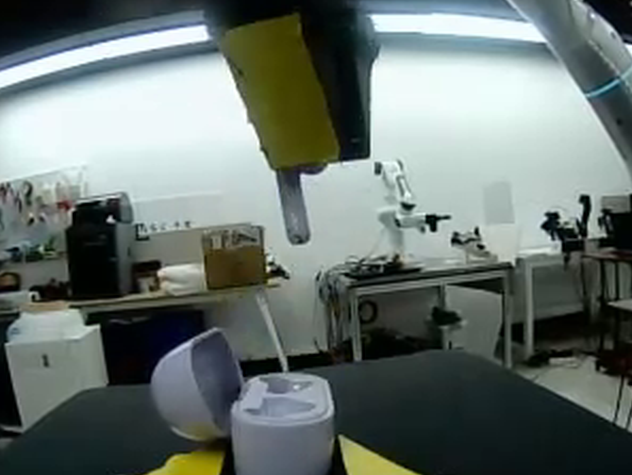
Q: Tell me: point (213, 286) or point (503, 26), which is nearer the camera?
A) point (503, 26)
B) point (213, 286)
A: B)
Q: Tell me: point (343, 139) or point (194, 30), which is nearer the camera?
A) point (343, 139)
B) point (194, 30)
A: A)
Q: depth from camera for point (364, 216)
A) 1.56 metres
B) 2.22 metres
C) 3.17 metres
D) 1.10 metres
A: C)
